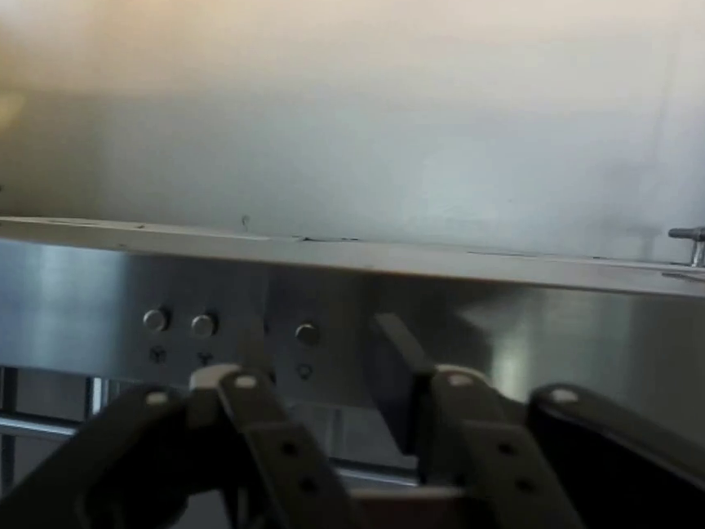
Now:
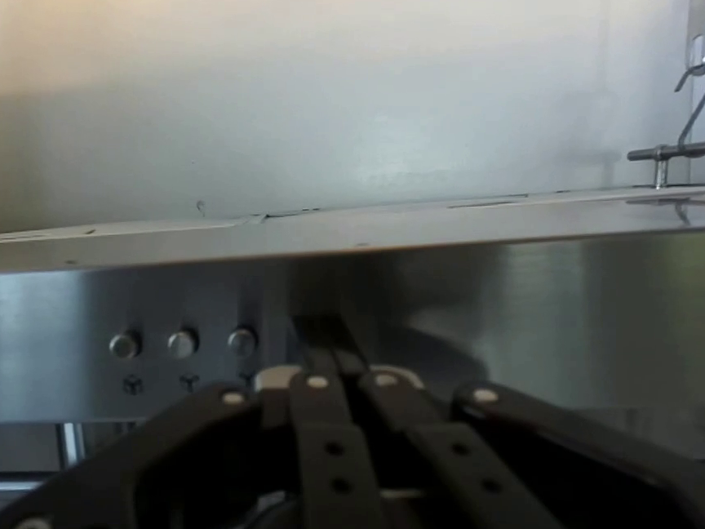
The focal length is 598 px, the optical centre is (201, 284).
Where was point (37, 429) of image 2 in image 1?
[68, 382]
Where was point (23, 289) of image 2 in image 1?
[79, 260]
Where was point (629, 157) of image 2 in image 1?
[670, 233]
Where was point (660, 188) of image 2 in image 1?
[696, 266]
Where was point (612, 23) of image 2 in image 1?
[671, 103]
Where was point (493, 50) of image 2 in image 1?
[549, 113]
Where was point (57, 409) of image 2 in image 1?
[88, 364]
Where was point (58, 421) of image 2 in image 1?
[88, 375]
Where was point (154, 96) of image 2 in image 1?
[218, 113]
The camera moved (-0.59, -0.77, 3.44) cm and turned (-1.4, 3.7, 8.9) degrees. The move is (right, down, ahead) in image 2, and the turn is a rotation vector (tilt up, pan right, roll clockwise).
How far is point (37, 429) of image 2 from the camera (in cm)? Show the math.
Same point in image 1: (68, 382)
Lens distortion: small
Without the rotation = (68, 382) rotated by (1.4, -3.7, -8.9) degrees = (44, 391)
Shift in y = 391 - 429 = -38 px
Pixels from centre = 391 - 284 = 107 px
Depth = (focal length · move down - pixels from centre · move ahead) / shift = (598 · (-0.77) - 107 · 3.44) / (-38) = (-460.46 - 368.08) / (-38) = -828.54 / (-38) = 21.8 cm
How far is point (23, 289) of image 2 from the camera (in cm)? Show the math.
Same point in image 1: (79, 260)
Lens distortion: small
Without the rotation = (79, 260) rotated by (1.4, -3.7, -8.9) degrees = (35, 267)
Shift in y = 267 - 289 = -22 px
Pixels from centre = 267 - 284 = -17 px
Depth = (focal length · move down - pixels from centre · move ahead) / shift = (598 · (-0.77) - (-17) · 3.44) / (-22) = (-460.46 - (-58.48)) / (-22) = -401.98 / (-22) = 18.3 cm
